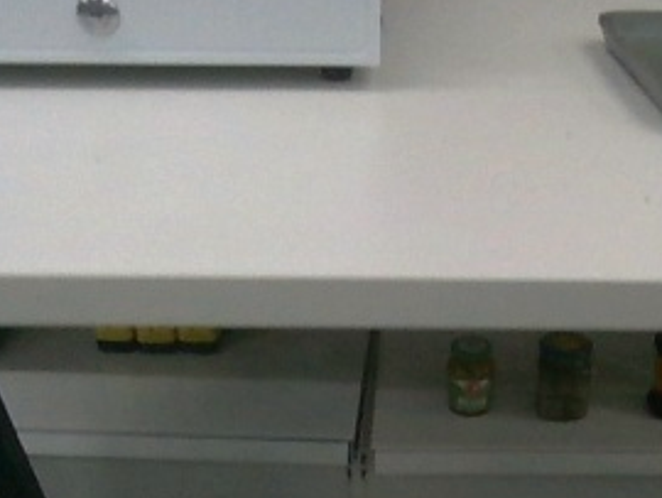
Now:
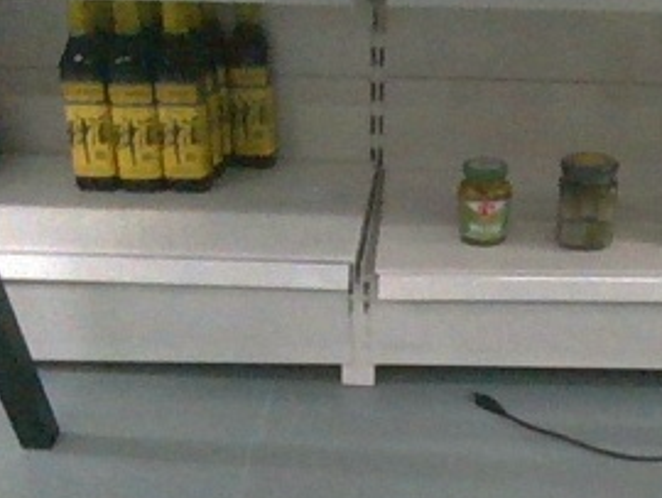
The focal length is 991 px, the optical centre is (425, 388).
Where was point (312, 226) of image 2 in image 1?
[313, 397]
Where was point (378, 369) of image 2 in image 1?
out of view
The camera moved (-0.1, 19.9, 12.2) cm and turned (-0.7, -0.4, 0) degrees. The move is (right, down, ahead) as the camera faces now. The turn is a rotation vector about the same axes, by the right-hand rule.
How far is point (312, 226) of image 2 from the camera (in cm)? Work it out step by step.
In image 1: (313, 397)
Lens distortion: small
Corrected for the turn = (313, 397) rotated by (0.7, 0.4, 0) degrees = (320, 385)
Disparity in y = 385 - 226 = 159 px
Pixels from centre = 385 - 388 = -3 px
Depth = (focal length × move down - pixels from centre × move ahead) / disparity = (991 × 19.9 - (-3) × 12.2) / 159 = (19720.9 - (-36.6)) / 159 = 19757.5 / 159 = 124.3 cm
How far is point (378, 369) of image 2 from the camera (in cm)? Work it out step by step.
In image 1: out of view, so can't triangulate
Depth by eye ≈ 128.4 cm
